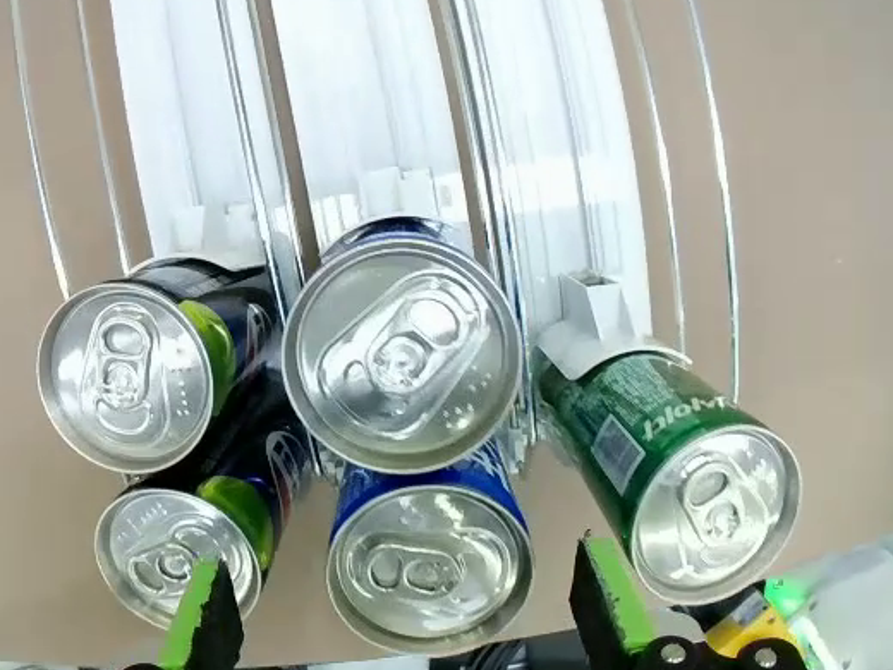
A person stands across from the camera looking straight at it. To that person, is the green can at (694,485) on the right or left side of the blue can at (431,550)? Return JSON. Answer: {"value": "left"}
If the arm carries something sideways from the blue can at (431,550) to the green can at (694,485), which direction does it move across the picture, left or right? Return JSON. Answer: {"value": "right"}
